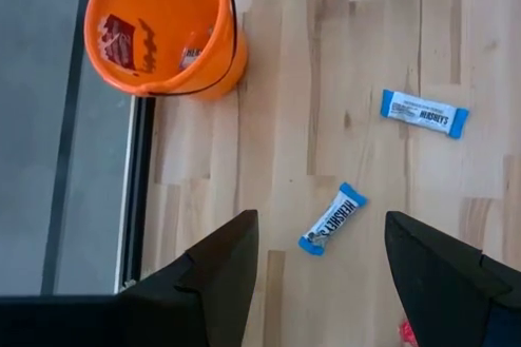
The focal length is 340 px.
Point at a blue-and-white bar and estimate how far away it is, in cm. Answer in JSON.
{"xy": [333, 217], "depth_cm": 39.4}
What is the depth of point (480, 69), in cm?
38.4
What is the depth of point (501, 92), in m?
0.376
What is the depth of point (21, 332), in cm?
3.6
